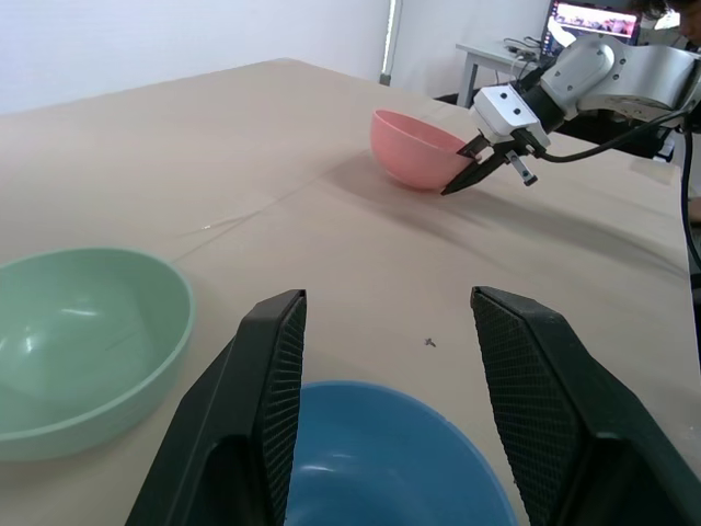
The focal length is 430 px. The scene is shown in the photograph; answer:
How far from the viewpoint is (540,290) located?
379 millimetres

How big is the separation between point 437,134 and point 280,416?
0.511 meters

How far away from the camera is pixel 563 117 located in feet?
1.372

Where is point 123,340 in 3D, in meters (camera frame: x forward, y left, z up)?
(0.282, 0.150, -0.050)

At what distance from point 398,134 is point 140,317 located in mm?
306

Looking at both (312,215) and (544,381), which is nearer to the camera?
(544,381)

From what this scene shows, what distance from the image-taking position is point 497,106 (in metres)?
0.386

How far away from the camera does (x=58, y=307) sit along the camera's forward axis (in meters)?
0.287

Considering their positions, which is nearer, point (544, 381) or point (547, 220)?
point (544, 381)

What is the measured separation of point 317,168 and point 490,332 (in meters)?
0.463

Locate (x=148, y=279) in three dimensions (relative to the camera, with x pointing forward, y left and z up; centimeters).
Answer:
(28.8, 13.5, -1.0)

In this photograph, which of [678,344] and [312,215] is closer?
[678,344]

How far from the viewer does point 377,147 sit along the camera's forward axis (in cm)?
48.8

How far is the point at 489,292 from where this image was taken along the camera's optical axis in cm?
9.7

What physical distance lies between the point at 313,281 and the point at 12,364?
20.6 centimetres

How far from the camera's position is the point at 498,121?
385 millimetres

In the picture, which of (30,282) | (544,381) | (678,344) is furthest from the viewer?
(678,344)

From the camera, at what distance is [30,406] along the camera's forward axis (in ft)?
0.790

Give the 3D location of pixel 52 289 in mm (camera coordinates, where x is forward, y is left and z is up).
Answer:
(283, 198, -17)

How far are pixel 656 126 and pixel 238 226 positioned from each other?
40.6 cm

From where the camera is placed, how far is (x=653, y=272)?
0.432 meters

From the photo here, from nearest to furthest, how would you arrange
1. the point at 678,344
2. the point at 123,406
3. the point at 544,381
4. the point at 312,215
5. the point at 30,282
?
the point at 544,381 → the point at 123,406 → the point at 30,282 → the point at 678,344 → the point at 312,215

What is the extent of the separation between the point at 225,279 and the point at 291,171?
0.212 metres
